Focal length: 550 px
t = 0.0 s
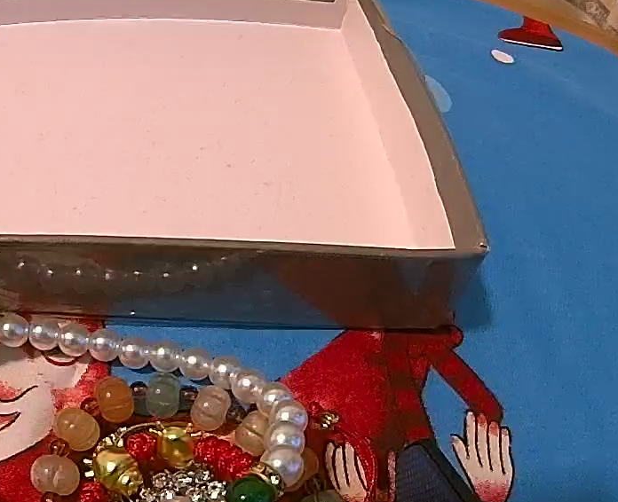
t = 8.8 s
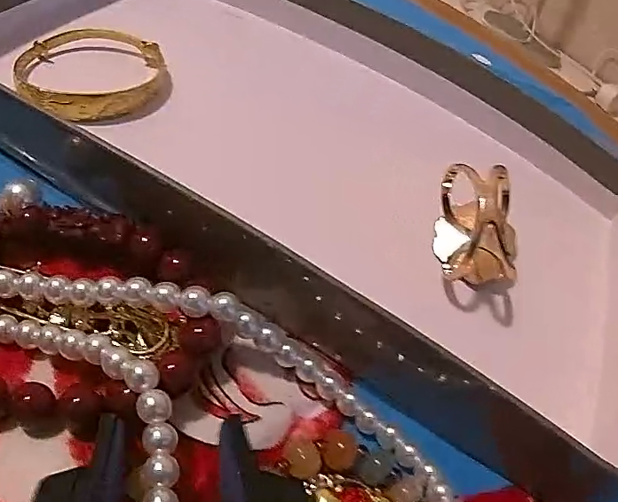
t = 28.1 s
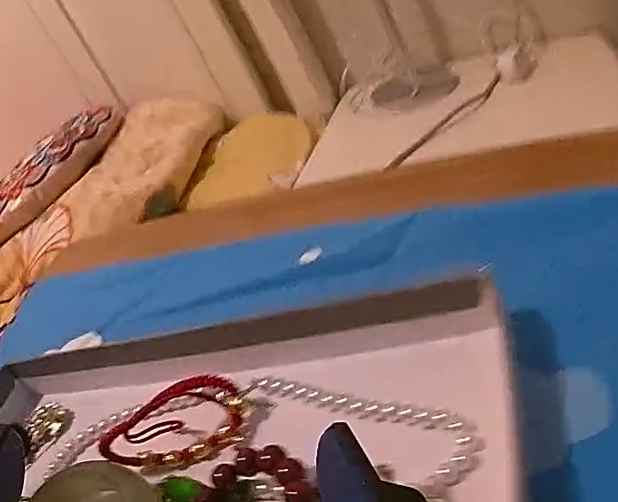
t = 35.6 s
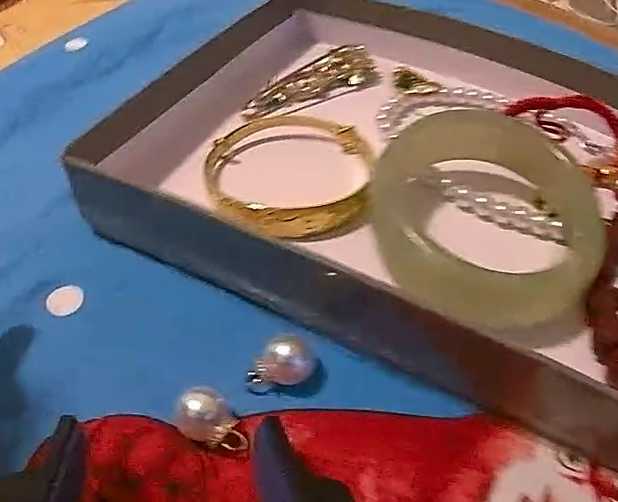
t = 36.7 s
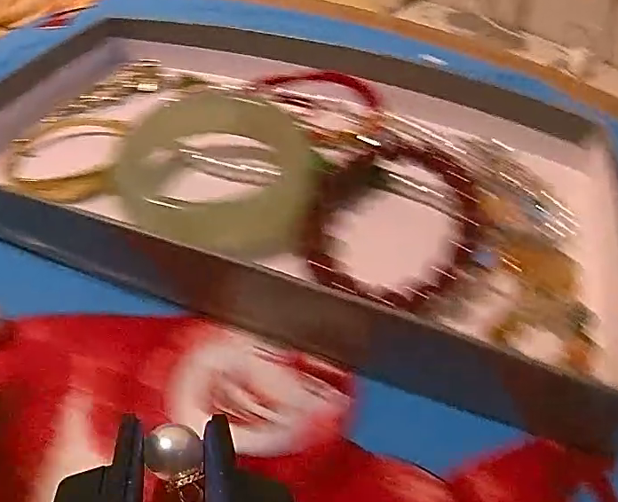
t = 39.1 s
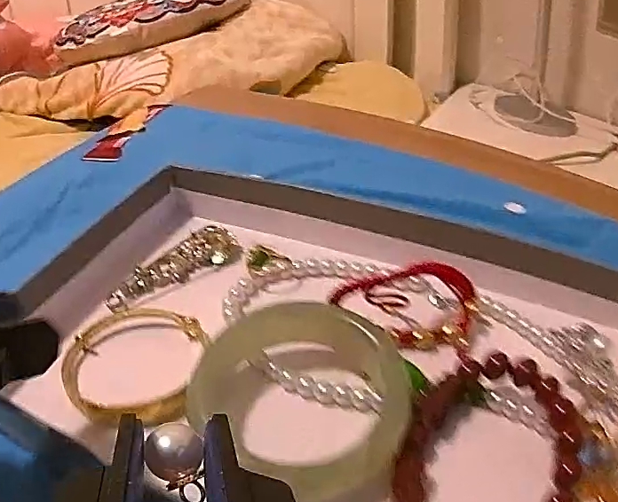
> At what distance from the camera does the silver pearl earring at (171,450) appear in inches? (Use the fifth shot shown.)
It's about 4.4 inches away.
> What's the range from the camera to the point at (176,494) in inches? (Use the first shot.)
Close to 3.6 inches.
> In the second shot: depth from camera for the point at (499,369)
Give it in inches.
Roughly 6.7 inches from the viewpoint.
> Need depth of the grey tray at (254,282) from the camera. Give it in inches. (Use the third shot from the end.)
6.0 inches, roughly.
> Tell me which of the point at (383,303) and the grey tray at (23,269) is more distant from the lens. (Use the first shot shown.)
The point at (383,303) is deeper.
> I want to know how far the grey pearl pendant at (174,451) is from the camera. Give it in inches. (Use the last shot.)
4.4 inches, roughly.
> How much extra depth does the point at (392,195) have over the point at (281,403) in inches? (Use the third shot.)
The point at (392,195) sits 4.3 inches further back.
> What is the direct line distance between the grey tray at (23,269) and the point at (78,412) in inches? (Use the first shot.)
It comes to 1.4 inches.
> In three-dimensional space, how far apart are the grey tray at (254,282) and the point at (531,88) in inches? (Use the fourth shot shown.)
Roughly 6.9 inches.
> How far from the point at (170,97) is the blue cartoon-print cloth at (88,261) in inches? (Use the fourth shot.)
Looks like 2.9 inches.
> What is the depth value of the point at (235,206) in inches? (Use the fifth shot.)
Maybe 7.4 inches.
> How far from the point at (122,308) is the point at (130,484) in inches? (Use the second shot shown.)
1.9 inches
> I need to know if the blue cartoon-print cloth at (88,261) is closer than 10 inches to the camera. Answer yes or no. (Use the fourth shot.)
Yes
